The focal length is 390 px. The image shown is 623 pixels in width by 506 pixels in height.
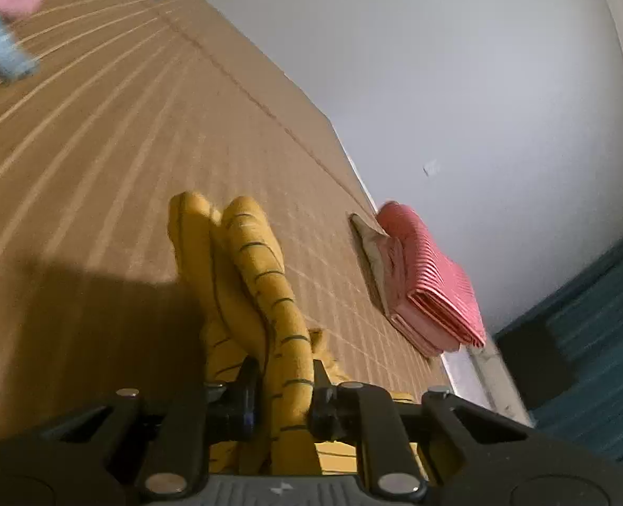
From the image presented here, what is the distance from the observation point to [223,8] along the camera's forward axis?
1.410 m

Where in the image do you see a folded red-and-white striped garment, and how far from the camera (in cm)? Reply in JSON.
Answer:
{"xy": [430, 275], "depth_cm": 62.2}

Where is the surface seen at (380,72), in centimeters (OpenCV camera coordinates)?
(33.3, -84.8, 170.8)

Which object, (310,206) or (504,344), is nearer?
(310,206)

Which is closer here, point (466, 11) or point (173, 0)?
point (173, 0)

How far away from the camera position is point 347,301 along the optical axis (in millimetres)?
544

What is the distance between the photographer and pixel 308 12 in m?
1.484

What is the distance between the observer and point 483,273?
2683 millimetres

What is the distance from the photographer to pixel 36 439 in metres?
0.060

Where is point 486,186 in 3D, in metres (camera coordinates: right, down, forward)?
(1.061, -0.412, 2.212)

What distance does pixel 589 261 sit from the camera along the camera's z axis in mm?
2835

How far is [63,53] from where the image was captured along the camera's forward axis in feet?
1.005

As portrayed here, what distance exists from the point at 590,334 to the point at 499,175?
1716mm

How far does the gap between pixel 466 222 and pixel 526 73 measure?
1008mm

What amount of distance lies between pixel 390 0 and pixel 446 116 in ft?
2.219

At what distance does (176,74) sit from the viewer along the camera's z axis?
0.528 metres

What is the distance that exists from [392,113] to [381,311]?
146.6 cm

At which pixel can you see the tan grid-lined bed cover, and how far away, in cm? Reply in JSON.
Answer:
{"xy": [47, 197], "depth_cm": 21.4}
